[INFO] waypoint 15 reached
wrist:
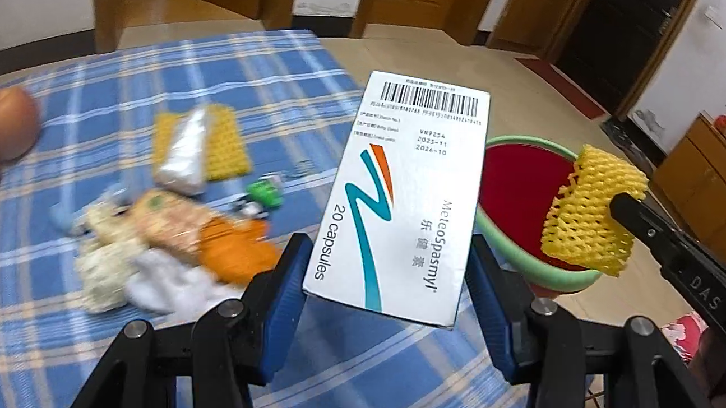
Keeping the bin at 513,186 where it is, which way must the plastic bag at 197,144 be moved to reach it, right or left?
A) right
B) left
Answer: A
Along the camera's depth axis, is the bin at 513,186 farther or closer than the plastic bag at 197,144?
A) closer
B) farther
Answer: B
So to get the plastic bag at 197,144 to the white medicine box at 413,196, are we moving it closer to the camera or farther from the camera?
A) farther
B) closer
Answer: B
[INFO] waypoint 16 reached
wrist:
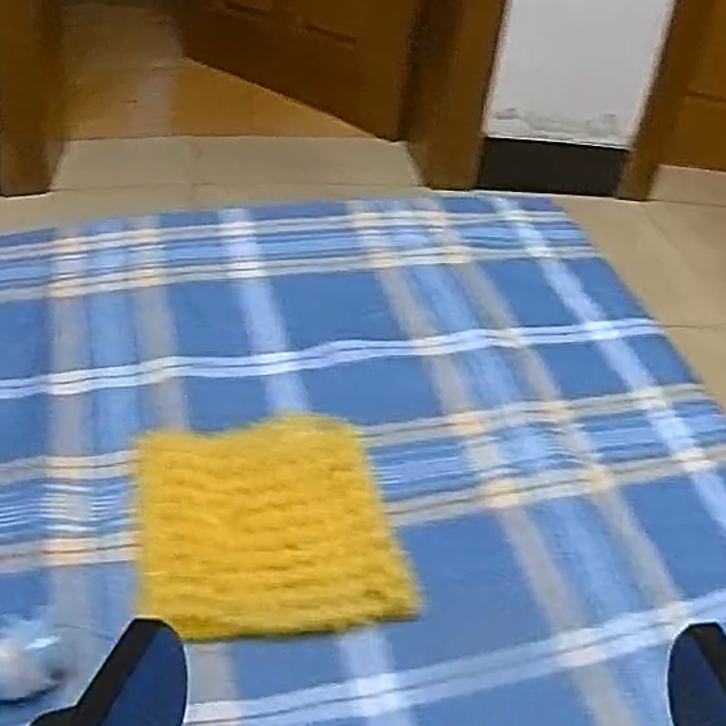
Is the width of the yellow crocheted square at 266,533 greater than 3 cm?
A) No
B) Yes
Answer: B
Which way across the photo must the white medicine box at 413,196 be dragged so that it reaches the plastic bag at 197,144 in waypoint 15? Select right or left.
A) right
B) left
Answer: B
